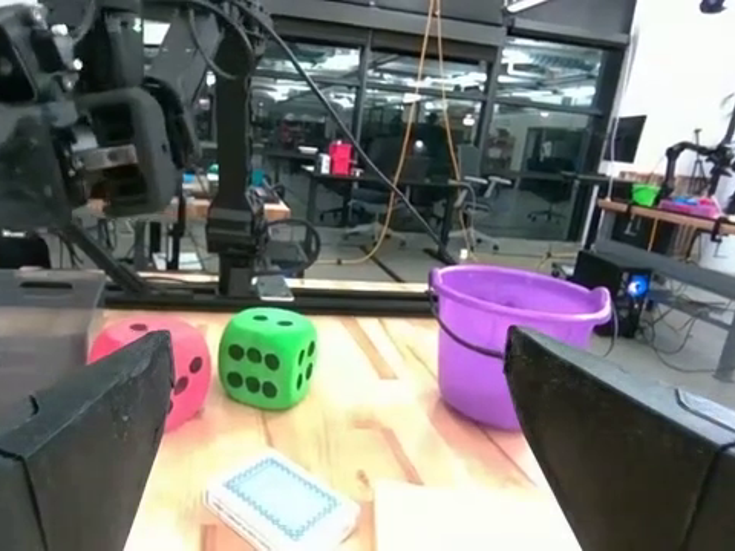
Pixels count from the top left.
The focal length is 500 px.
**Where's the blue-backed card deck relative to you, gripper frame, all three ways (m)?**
0.032 m left, 0.213 m down and 0.170 m forward

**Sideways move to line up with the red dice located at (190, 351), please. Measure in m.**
0.108 m left

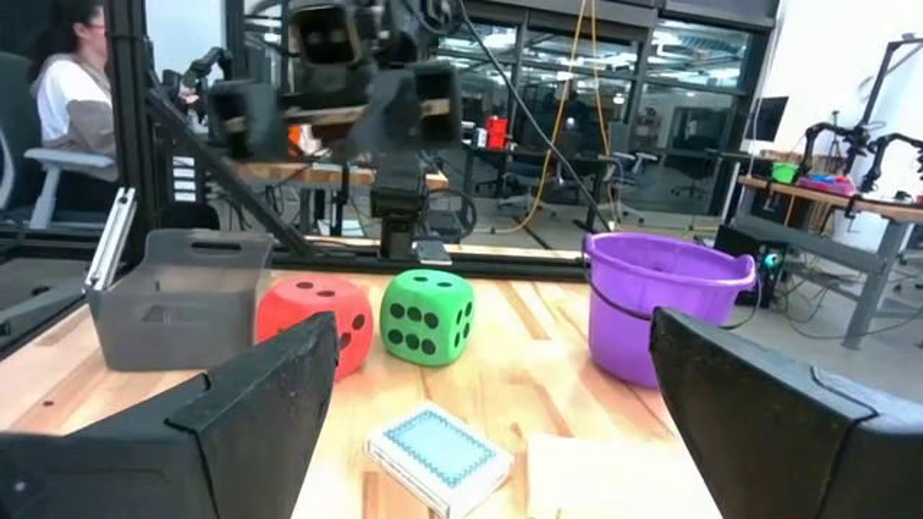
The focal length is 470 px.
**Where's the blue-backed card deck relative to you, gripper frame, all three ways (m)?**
0.032 m left, 0.197 m down and 0.174 m forward

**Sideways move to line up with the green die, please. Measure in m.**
0.040 m left

